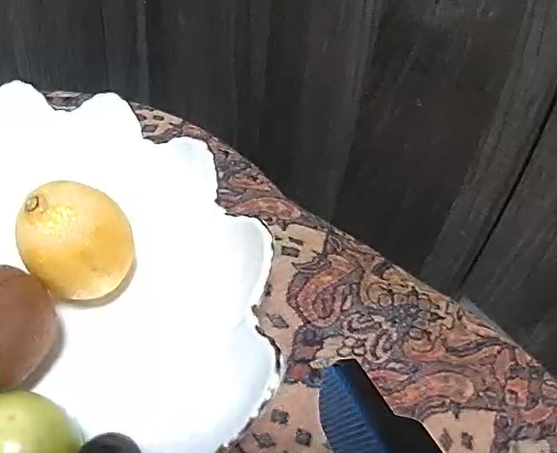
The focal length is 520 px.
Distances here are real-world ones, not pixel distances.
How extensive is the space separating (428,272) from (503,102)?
14.1 centimetres

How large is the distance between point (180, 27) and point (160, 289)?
0.977 feet

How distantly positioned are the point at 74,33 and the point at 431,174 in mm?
348

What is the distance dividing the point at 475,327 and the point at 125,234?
0.20 meters

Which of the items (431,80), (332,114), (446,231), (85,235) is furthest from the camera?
(332,114)

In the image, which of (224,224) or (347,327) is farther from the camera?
(347,327)

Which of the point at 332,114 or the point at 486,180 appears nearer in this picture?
the point at 486,180

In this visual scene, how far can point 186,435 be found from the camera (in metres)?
0.19

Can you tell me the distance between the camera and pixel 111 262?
0.758 feet

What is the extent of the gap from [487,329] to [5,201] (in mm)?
286

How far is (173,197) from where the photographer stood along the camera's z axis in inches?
9.93

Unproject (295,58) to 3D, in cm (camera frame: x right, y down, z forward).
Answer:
(1.6, -12.1, 36.8)

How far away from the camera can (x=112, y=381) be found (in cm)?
22.5

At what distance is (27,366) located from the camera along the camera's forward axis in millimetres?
196

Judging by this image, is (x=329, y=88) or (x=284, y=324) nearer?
(x=284, y=324)

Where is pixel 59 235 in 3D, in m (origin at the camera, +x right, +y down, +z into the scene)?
(-0.094, 0.004, 0.212)

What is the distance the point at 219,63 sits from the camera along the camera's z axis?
43.6cm

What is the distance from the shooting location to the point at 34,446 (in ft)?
0.52

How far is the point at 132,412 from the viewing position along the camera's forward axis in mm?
214

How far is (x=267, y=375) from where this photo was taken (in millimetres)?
175

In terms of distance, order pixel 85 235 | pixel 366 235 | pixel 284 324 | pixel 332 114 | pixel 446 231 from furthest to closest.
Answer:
pixel 366 235, pixel 332 114, pixel 446 231, pixel 284 324, pixel 85 235

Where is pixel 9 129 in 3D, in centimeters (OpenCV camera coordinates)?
(-15.3, -5.7, 27.0)

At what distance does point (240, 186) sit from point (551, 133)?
196 millimetres
